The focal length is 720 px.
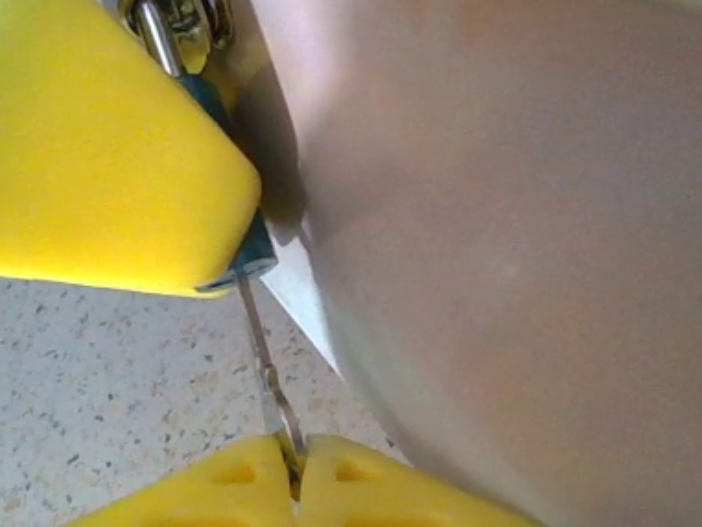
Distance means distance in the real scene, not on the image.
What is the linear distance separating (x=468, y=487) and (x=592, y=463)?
0.072 feet

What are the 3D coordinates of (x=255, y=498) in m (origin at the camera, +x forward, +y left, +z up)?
(0.075, 0.010, -0.024)

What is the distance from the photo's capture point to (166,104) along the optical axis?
71 mm

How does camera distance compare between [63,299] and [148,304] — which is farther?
[63,299]

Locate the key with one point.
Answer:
[269,374]

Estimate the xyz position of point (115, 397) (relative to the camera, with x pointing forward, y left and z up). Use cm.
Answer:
(23.1, 7.6, -4.3)

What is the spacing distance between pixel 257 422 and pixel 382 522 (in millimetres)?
134

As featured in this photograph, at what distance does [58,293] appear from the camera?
0.272m

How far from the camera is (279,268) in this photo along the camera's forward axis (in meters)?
0.108

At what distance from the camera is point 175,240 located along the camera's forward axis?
3.00 inches

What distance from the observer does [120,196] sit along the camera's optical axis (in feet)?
0.231

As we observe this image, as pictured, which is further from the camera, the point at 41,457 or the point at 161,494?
the point at 41,457

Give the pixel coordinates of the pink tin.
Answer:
(579, 220)

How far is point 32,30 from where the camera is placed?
0.198 ft

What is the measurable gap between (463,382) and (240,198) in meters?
0.031

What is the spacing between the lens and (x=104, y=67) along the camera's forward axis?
0.066 metres

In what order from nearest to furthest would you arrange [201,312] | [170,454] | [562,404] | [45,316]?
1. [562,404]
2. [170,454]
3. [201,312]
4. [45,316]

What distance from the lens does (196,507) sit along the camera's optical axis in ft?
0.242

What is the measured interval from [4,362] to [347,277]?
8.60 inches
